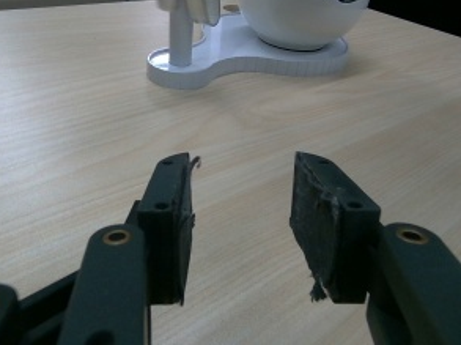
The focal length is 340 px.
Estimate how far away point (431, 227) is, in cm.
18.8
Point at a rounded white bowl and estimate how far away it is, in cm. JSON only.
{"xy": [295, 14], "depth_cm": 31.0}
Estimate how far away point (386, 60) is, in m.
0.400
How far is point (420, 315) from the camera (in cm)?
5.1
